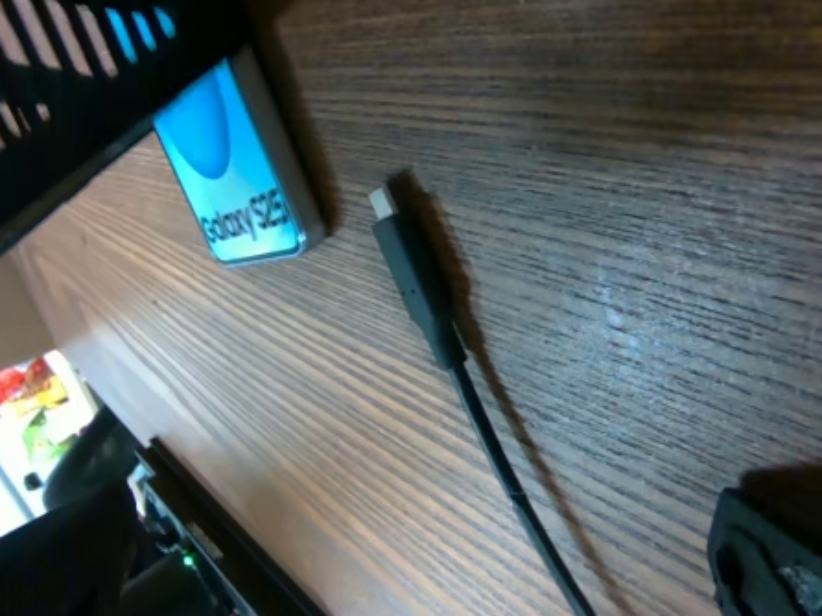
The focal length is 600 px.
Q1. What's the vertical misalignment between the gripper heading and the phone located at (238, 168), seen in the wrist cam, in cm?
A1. Target offset 3.8 centimeters up.

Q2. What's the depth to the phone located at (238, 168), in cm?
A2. That's 15.0 centimeters.

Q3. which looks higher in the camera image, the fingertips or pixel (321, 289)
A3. Pixel (321, 289) is higher in the camera image.

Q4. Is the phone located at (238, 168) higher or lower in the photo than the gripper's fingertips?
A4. The phone located at (238, 168) is higher in the photo.

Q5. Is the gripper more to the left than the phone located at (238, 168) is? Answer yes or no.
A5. No.

